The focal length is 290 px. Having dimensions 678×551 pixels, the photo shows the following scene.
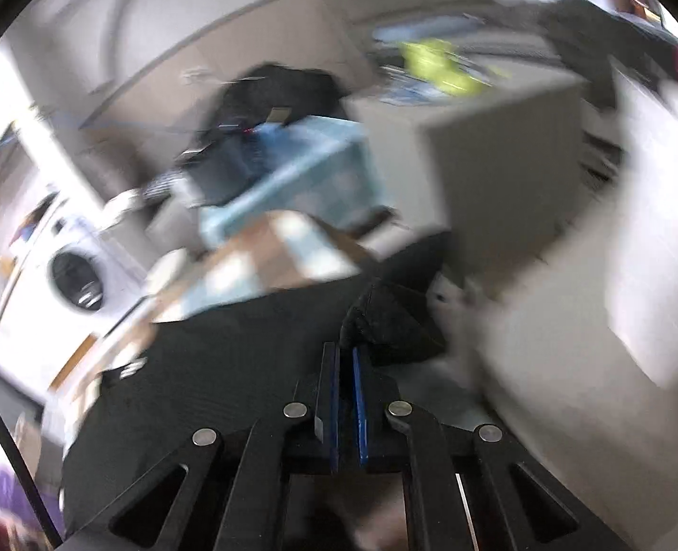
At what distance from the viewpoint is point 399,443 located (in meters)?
0.069

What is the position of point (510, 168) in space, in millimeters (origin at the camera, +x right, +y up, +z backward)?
(305, 192, -431)

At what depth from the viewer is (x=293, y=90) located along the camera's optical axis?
1.354 metres

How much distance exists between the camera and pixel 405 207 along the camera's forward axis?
682 mm

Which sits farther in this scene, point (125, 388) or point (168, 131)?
point (168, 131)

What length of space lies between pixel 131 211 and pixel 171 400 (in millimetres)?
1499

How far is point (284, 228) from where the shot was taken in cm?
42.8

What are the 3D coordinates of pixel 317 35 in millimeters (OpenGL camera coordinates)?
(-208, 2256, -2065)

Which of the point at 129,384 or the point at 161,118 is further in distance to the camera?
the point at 161,118

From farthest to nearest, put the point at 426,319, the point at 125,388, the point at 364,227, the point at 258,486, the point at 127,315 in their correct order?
1. the point at 127,315
2. the point at 364,227
3. the point at 125,388
4. the point at 426,319
5. the point at 258,486

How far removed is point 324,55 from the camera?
2.199 meters

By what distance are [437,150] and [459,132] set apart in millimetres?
49

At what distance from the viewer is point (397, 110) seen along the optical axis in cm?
45.0

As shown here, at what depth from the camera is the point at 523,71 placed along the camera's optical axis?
0.422 meters

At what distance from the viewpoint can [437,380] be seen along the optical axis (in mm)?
164

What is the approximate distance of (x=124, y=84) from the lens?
4.979ft

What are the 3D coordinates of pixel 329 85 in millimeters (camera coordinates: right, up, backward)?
(-55, 1081, -1412)

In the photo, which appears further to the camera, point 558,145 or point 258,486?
point 558,145

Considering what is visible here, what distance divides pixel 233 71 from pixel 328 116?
1.326m

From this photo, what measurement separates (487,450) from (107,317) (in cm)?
243.4

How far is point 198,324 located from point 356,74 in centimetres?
289.4

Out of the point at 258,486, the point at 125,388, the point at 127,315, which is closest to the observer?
the point at 258,486

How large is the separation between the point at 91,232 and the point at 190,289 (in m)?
1.705
